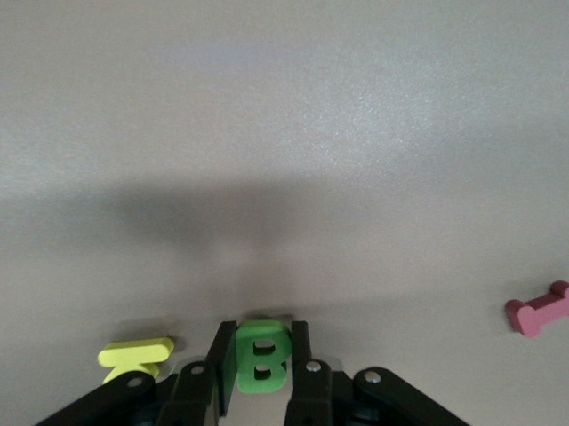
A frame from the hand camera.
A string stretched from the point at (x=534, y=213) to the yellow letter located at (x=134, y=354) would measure 20.1 centimetres.
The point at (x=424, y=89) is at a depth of 15.2 centimetres.
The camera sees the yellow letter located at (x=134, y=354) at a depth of 16.2 centimetres.
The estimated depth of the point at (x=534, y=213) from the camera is 16.1 centimetres.
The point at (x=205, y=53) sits 14.9 centimetres from the camera.
